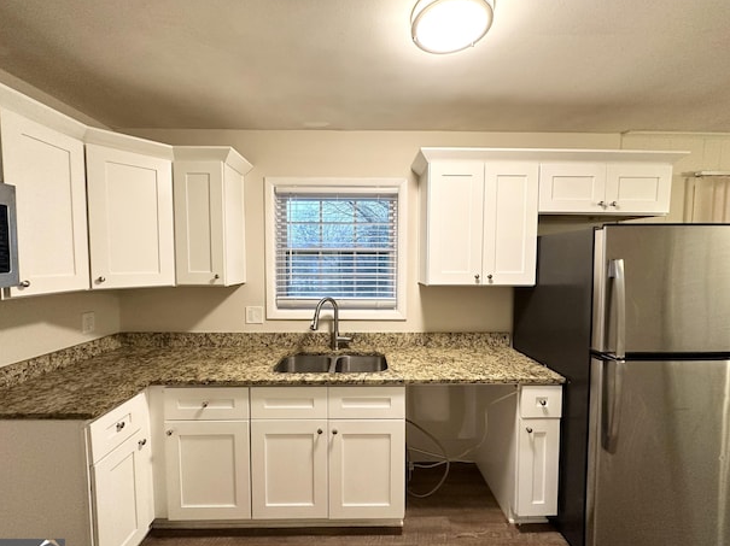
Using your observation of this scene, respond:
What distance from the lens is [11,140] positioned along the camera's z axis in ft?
4.02

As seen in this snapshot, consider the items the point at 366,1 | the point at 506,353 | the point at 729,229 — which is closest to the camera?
the point at 366,1

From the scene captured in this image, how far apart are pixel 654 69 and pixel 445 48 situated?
1142mm

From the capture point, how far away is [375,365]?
7.04 feet

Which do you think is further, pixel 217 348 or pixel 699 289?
pixel 217 348

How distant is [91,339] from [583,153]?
329 cm

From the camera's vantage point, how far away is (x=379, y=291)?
92.0 inches

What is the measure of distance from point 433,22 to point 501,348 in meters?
1.93

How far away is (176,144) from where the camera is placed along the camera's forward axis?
2.23 meters

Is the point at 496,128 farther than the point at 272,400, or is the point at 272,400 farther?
the point at 496,128

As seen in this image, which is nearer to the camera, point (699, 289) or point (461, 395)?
point (699, 289)

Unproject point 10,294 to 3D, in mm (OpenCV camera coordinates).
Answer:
(-1390, 87, 1220)

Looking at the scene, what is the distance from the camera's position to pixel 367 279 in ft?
7.61

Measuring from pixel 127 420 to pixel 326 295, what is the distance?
132 centimetres

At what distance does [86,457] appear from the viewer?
4.08 feet

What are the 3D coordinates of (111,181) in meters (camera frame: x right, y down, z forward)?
(-1.34, -0.48, 1.66)

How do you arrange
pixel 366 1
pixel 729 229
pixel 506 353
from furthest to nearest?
pixel 506 353 > pixel 729 229 > pixel 366 1

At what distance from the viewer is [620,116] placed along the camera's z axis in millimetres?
2027

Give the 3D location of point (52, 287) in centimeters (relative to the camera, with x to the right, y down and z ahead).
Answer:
(-140, 7, 139)

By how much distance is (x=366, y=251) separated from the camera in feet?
7.58

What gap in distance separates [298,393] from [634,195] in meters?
2.35

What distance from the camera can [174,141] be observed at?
2.23 m

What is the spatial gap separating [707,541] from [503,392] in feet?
3.43
